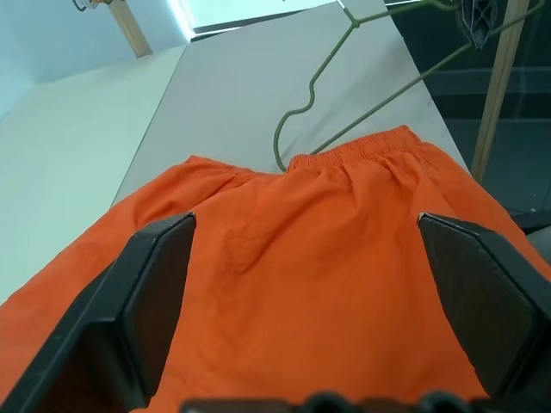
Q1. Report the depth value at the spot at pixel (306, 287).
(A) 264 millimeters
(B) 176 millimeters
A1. (A) 264 millimeters

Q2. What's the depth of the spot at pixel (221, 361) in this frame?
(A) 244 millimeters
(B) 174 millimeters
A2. (A) 244 millimeters

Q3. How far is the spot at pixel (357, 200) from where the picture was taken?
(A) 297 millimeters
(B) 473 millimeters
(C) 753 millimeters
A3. (A) 297 millimeters

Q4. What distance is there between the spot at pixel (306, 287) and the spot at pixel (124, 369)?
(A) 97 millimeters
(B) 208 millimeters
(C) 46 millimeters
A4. (B) 208 millimeters

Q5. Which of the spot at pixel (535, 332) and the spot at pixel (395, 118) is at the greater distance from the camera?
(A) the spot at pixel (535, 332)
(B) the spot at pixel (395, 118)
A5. (B) the spot at pixel (395, 118)

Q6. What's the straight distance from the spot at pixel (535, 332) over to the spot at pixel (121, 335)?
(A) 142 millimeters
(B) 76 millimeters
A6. (B) 76 millimeters

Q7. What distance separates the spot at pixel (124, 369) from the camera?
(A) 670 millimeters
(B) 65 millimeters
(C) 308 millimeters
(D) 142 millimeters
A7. (B) 65 millimeters

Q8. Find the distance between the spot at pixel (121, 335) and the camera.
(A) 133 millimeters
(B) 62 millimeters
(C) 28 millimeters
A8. (B) 62 millimeters

